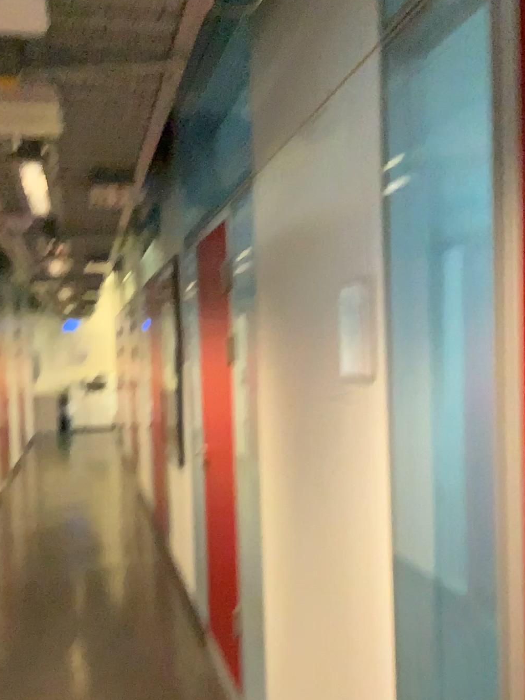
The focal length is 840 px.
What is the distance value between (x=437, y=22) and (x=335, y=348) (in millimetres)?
753

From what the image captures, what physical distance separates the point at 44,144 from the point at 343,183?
1.36 meters

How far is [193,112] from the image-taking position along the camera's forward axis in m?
4.99

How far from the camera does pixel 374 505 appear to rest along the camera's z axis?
1761 mm

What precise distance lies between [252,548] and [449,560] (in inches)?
61.8

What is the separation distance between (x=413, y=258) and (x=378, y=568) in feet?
2.13

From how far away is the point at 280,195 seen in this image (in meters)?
2.59

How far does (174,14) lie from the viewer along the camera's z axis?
1.97 meters

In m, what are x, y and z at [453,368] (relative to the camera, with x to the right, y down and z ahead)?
(0.38, 0.04, 1.65)

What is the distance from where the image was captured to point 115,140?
3032 mm

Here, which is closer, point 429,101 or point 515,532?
point 515,532

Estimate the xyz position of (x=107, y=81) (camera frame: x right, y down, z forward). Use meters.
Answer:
(-0.44, -0.76, 2.43)

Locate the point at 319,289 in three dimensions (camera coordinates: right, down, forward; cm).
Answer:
(15, -15, 215)

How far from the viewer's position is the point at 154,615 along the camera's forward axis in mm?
4823

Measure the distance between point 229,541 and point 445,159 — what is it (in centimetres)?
252

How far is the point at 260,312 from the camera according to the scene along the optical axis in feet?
9.54

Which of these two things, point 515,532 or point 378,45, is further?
point 378,45

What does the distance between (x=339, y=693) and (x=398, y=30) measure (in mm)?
1549

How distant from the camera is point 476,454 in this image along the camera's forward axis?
167cm

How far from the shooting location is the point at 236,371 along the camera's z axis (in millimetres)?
3434
